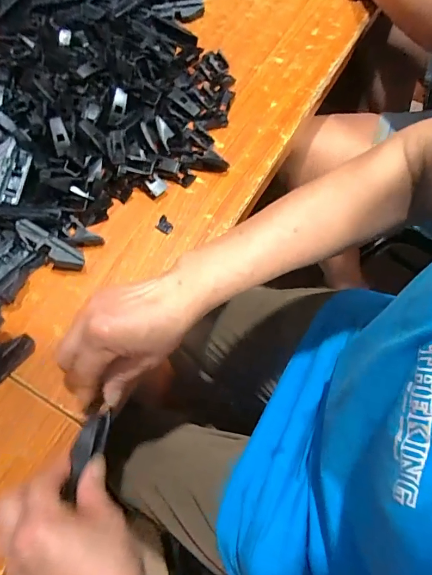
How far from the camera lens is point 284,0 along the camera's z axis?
579 mm

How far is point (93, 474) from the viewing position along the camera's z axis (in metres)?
0.321

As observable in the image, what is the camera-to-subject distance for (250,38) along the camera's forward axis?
552 mm

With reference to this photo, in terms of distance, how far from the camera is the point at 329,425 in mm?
396

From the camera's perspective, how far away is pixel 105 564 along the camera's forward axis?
24.8 cm

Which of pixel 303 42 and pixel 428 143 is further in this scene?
pixel 303 42

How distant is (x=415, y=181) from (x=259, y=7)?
42.8 cm

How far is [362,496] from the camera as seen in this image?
0.298 meters

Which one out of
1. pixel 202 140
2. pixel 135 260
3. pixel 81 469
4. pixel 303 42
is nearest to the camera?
pixel 81 469

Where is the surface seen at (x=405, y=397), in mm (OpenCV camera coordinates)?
(120, 70, 256)

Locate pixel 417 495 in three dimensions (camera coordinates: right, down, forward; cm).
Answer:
(11.1, 11.5, 22.3)

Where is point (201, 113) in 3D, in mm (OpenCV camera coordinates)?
(-17, -210, 489)

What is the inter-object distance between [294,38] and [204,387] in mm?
525

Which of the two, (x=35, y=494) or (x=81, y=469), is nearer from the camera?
(x=35, y=494)

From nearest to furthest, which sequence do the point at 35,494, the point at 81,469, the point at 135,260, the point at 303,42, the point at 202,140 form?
the point at 35,494 < the point at 81,469 < the point at 135,260 < the point at 202,140 < the point at 303,42

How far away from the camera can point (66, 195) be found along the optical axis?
0.428 metres

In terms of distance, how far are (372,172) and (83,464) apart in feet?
1.088

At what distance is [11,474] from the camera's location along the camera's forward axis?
34.6 centimetres

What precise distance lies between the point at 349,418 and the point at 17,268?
34.2 cm

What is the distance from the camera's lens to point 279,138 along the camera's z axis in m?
0.478

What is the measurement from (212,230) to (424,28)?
338mm

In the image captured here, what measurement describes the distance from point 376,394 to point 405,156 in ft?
0.598
